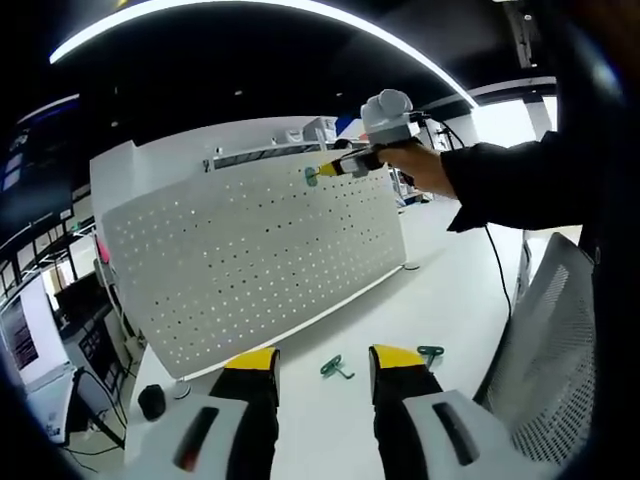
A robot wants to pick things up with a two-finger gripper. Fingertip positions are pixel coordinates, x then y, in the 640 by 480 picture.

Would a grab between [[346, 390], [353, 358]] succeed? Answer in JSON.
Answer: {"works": false, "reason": "misses"}

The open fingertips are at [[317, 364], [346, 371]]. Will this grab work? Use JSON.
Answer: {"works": true}

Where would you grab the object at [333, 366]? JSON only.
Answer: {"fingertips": [[327, 383], [335, 353]]}

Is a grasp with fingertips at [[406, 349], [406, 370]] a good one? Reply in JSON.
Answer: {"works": false, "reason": "misses"}

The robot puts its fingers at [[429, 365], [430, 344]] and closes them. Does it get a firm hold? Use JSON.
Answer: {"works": true}

